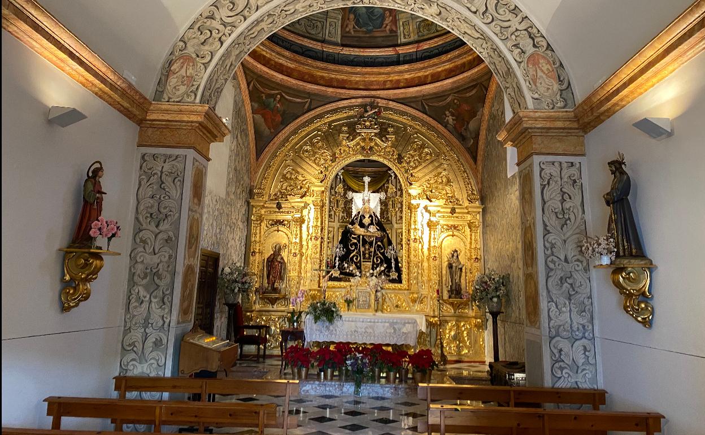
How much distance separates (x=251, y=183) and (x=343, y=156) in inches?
100

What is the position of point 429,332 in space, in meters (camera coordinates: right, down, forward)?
(1.89, 2.84, 12.08)

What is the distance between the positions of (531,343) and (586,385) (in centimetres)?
73

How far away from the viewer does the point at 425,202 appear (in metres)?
12.9

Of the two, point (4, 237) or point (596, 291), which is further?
point (596, 291)

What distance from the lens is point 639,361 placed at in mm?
4871

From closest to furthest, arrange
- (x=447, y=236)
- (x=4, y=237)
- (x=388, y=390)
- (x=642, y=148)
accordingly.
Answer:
(x=4, y=237)
(x=642, y=148)
(x=388, y=390)
(x=447, y=236)

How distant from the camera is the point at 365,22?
12.6 m

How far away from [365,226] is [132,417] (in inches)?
356

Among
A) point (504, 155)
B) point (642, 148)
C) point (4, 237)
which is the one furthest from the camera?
point (504, 155)

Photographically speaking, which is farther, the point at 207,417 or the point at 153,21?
the point at 153,21

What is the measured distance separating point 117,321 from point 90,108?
2404 millimetres

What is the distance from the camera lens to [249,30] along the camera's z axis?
654 centimetres

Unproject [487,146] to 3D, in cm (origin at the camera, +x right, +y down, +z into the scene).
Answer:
(341, -179, 1233)

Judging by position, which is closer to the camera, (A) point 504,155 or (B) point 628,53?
(B) point 628,53

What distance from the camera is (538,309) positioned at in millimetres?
5820

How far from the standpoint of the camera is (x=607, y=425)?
406 centimetres

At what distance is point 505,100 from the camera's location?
34.8ft

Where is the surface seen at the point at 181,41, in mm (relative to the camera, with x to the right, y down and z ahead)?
(-2210, -2268, 6305)

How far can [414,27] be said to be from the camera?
487 inches

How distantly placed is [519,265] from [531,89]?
444 centimetres

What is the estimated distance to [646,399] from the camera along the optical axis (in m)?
4.74

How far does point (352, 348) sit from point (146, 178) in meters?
4.52
